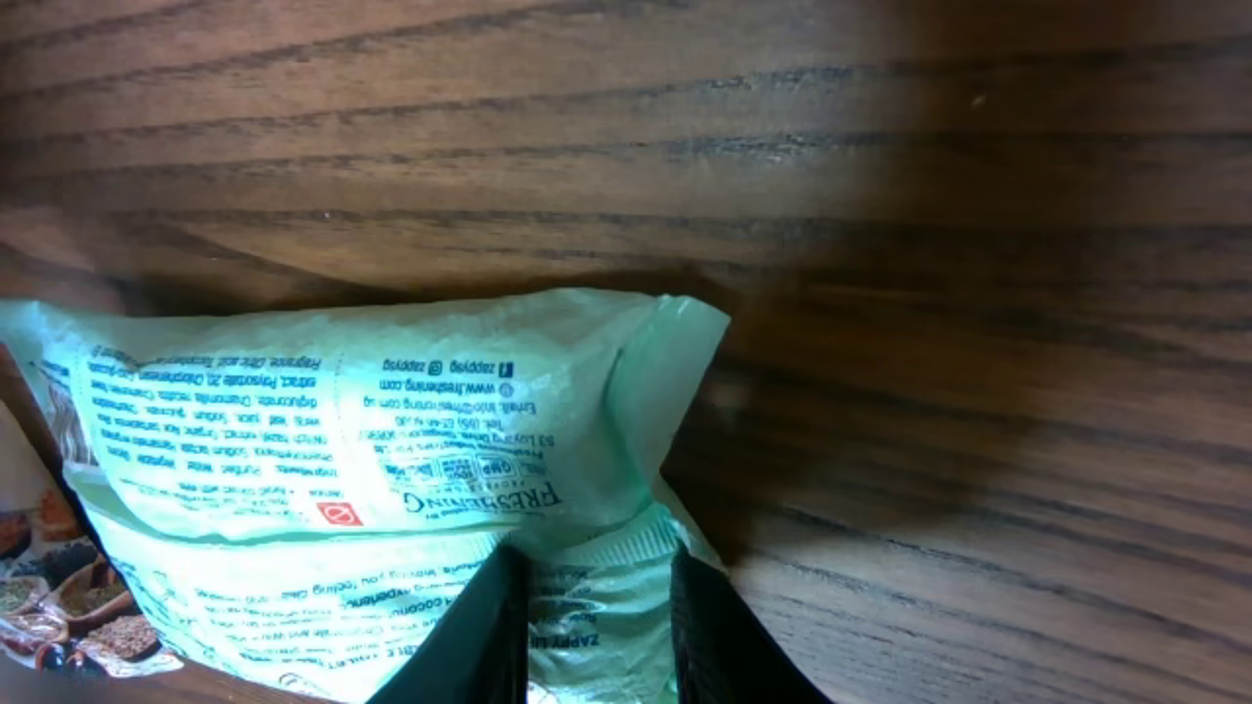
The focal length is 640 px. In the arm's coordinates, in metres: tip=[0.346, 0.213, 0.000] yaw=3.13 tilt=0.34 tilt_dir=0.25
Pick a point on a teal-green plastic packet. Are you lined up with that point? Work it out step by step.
Teal-green plastic packet: at (458, 413)
Where the gripper would land: (619, 582)
Gap right in the picture: about -0.017 m
Gap up in the picture: about 0.032 m
Picture right, in the arm's axes = (cos(yaw), sin(yaw)) = (cos(3.13), sin(3.13)) = (-1.000, 0.012)
Picture up, in the arm's axes = (-sin(yaw), cos(yaw)) = (-0.012, -1.000)
Move = gap right * picture right + gap up * picture up = -0.017 * (-1.000, 0.012) + 0.032 * (-0.012, -1.000) = (0.017, -0.032) m
Goal = tip + move = (0.346, 0.213) + (0.017, -0.032) = (0.363, 0.181) m
Length of the move = sqrt(0.017^2 + (-0.032)^2) = 0.036 m
Lined up (within 0.02 m)? 0.036 >= 0.02, so no
